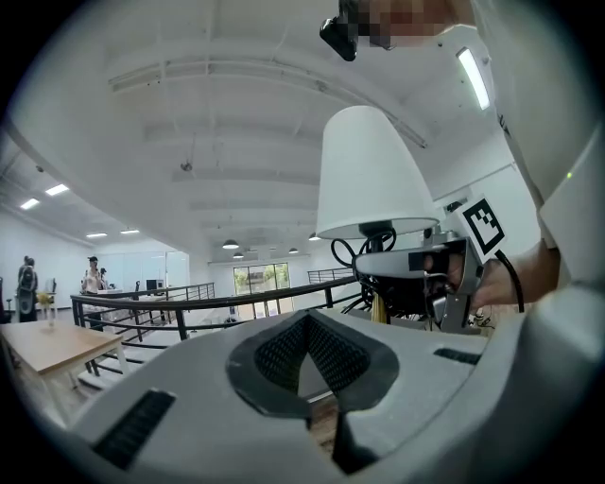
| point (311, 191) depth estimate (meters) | 4.82 |
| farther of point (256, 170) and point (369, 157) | point (256, 170) |
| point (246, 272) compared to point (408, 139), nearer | point (408, 139) |
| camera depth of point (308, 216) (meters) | 6.48 |
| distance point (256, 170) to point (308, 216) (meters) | 3.42 |
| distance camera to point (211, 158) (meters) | 2.70 |
